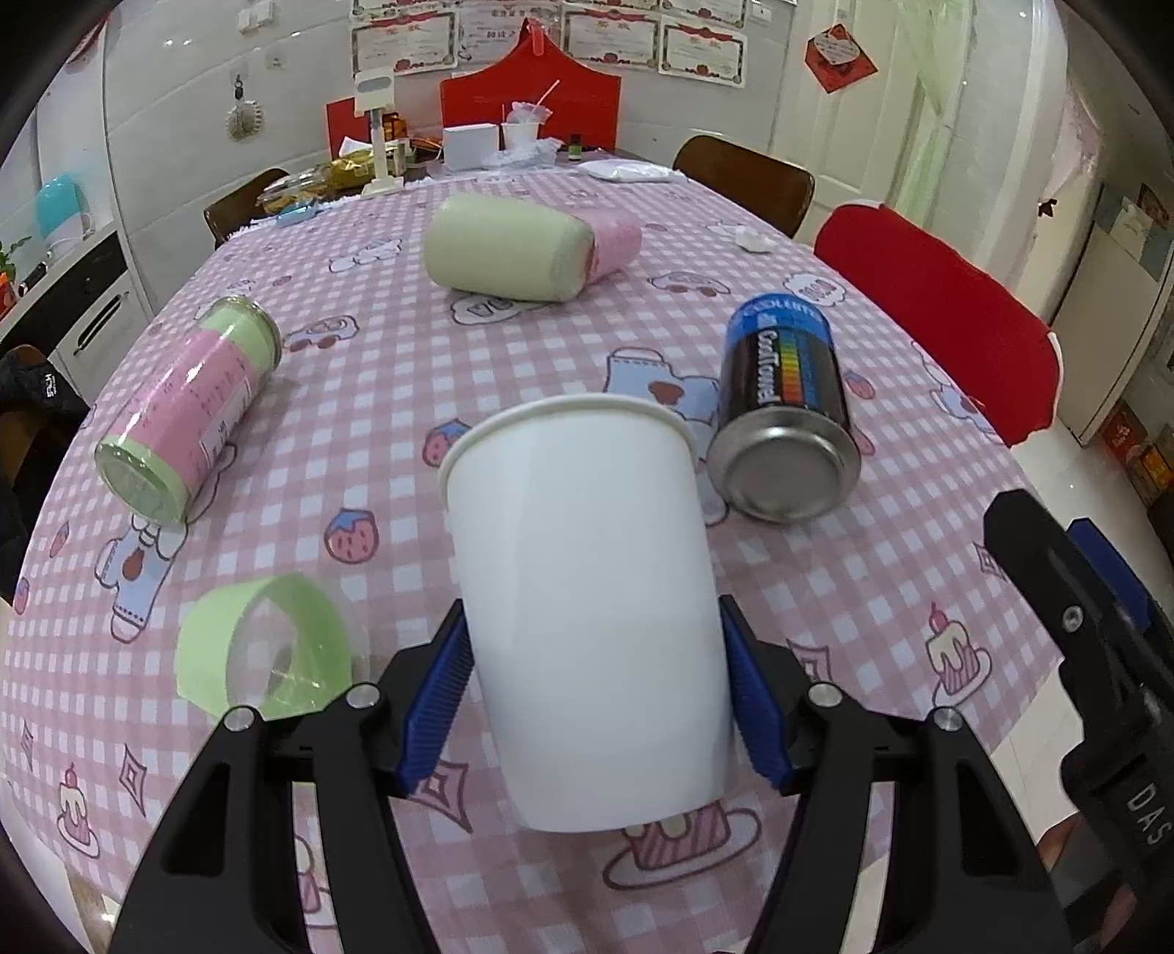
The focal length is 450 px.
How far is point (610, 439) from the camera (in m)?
0.097
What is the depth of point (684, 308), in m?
0.320
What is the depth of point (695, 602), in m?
0.095
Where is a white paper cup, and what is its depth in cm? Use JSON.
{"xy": [577, 525], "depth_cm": 9.1}
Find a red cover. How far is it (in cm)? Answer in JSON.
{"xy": [585, 104], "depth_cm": 75.6}
